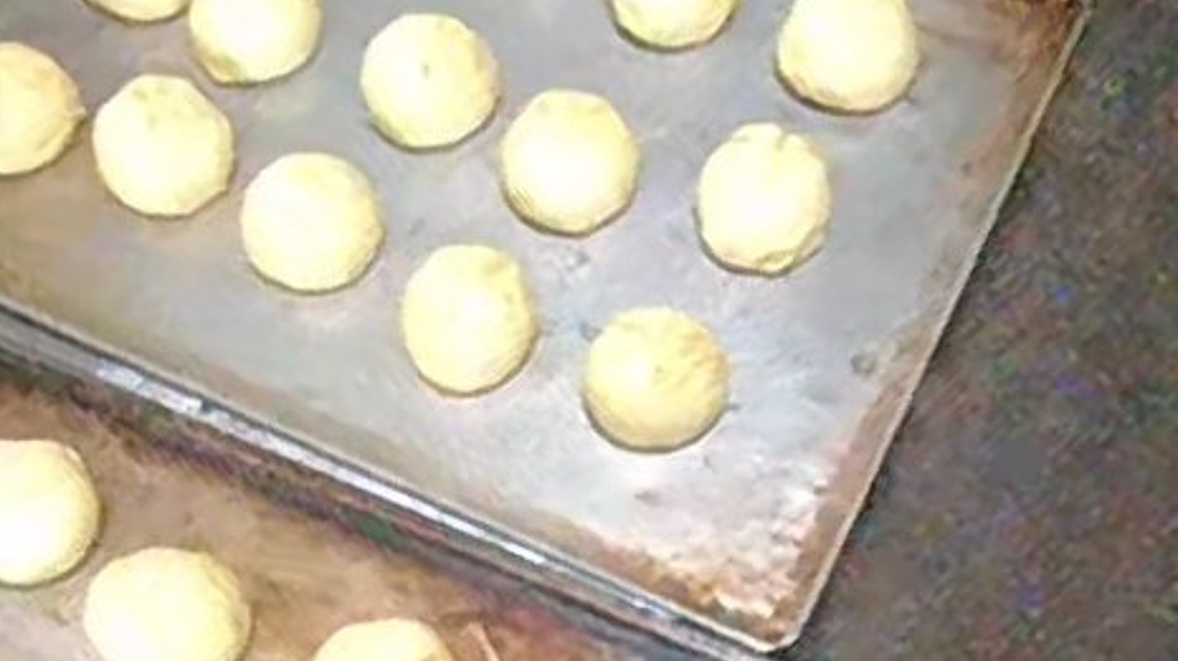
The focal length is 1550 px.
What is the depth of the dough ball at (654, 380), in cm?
59.2
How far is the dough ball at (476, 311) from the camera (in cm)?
60.9
